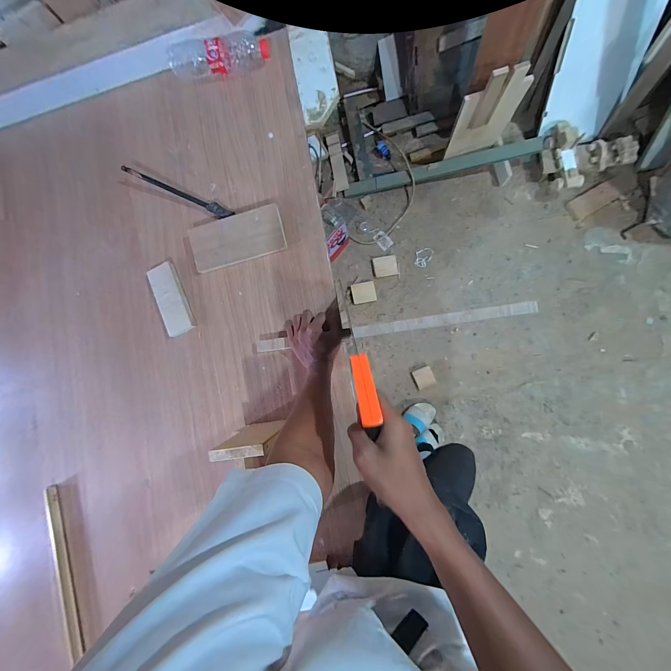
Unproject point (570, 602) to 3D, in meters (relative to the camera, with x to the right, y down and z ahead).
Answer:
(0.928, 1.056, 1.145)

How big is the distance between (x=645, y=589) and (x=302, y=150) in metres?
1.95

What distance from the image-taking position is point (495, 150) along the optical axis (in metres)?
1.25

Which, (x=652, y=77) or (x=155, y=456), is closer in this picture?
(x=155, y=456)

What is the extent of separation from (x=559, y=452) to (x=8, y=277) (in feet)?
6.19

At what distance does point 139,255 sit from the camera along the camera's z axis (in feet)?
2.25

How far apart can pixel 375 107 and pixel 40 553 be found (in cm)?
184.9

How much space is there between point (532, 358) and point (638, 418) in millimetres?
431

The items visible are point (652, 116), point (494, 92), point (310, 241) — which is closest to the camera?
point (310, 241)

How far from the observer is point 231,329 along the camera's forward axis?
2.103ft

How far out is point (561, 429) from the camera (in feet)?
3.89

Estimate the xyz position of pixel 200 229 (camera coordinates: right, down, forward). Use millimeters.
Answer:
(-297, -232, 638)

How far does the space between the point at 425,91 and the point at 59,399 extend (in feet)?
5.46

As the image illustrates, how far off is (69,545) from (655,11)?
2.21 meters

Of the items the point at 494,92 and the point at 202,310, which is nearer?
the point at 202,310

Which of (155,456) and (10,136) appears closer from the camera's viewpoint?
(155,456)

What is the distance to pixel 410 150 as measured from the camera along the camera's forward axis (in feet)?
4.33

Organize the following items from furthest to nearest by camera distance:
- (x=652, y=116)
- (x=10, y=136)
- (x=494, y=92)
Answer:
(x=652, y=116) → (x=494, y=92) → (x=10, y=136)

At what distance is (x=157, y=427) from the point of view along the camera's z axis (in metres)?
0.65

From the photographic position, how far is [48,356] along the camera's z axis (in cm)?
68.8

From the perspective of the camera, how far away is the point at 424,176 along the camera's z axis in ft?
4.20

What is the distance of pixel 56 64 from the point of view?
693mm

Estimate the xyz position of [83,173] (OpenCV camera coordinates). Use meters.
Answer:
(-0.635, -0.407, 0.730)
